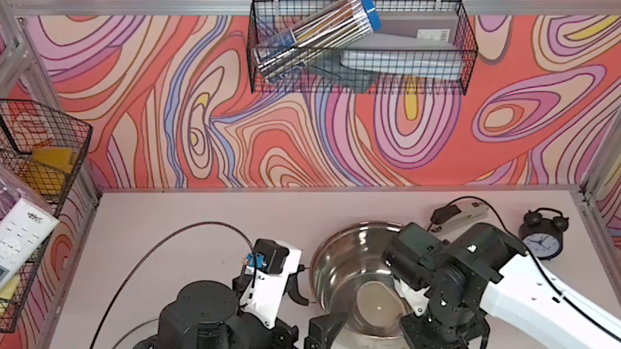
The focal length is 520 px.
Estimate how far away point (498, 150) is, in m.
1.192
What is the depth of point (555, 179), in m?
1.264
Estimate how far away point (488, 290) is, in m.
0.525
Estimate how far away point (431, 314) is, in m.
0.643
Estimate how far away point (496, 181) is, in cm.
125.9
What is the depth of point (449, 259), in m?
0.541
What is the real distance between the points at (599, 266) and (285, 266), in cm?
81.8
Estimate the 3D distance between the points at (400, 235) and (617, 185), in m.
0.800
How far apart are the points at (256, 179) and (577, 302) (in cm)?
86.8
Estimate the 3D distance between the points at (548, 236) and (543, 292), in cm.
59.6
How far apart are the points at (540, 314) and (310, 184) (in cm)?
81.7
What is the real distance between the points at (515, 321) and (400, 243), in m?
0.163
